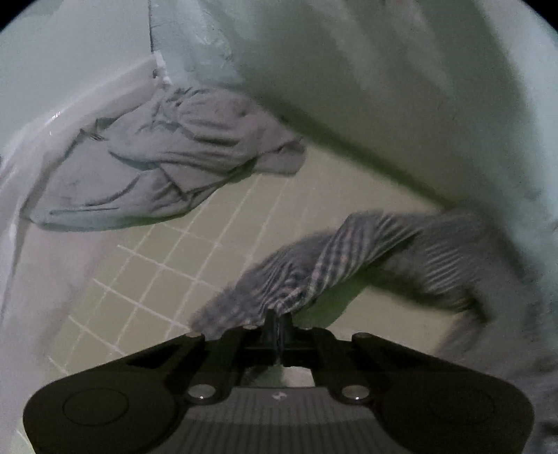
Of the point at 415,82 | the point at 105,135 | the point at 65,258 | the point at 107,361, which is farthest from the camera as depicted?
the point at 105,135

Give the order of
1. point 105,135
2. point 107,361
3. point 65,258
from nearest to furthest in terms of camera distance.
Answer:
1. point 107,361
2. point 65,258
3. point 105,135

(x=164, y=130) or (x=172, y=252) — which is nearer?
(x=172, y=252)

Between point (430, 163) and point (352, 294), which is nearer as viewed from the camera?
point (352, 294)

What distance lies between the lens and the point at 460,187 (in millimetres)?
361

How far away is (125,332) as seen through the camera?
189mm

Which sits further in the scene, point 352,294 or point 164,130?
point 164,130

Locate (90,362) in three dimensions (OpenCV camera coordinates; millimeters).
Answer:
(-164, 95, 162)

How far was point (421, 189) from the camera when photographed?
41.8 centimetres

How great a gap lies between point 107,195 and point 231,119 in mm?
202

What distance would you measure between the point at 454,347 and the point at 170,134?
45.4 centimetres

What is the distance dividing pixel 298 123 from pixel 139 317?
0.42 metres

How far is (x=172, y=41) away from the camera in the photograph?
35.8cm

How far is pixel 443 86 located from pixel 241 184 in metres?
0.32

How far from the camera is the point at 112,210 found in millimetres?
235

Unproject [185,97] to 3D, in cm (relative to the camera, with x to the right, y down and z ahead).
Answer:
(-15.7, -25.0, 35.0)

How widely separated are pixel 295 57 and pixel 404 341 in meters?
0.42

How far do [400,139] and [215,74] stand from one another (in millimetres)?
365

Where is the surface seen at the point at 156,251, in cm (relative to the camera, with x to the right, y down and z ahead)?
(-12.7, 0.0, 24.3)

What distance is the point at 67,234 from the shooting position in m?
0.23

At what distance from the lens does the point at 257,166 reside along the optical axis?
34.2 cm

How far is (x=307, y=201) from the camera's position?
33.1cm

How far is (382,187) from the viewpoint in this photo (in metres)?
0.39
